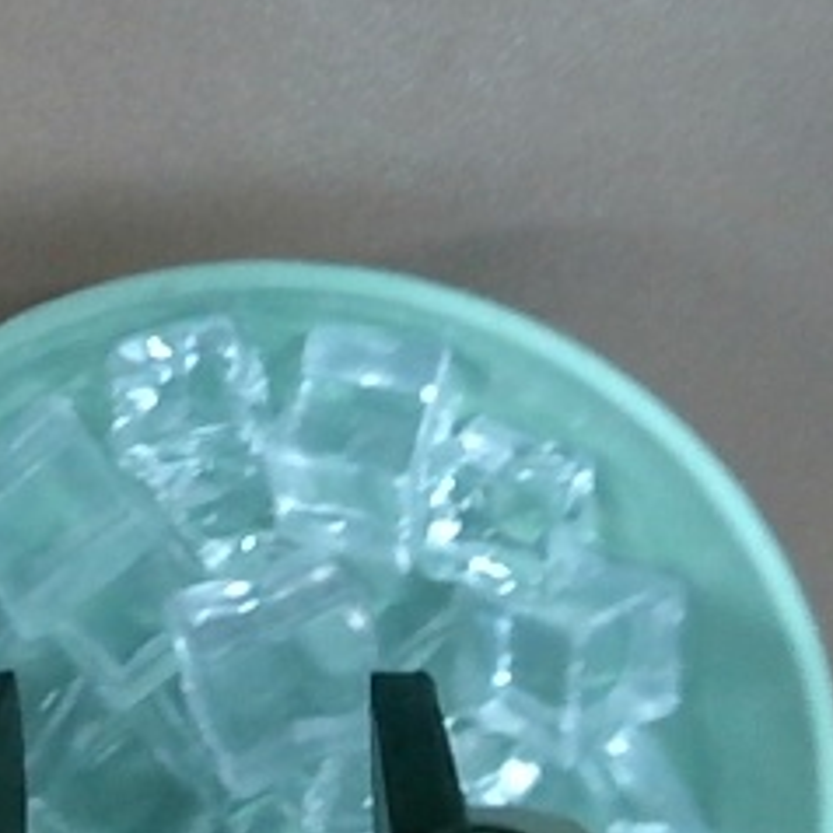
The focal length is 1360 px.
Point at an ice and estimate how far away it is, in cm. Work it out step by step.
Position in the image: (278, 649)
Opposite edges: (187, 701), (375, 646)
Size in pixels = √((375 − 187)² + (701 − 646)²) = 196 px
True size ≈ 2.6 cm
Distance = focal length × true size ÷ size in pixels = 1360 × 2.6 ÷ 196 = 18.0 cm
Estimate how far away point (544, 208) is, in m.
0.20
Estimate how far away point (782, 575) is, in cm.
15.0
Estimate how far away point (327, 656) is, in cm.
18.0
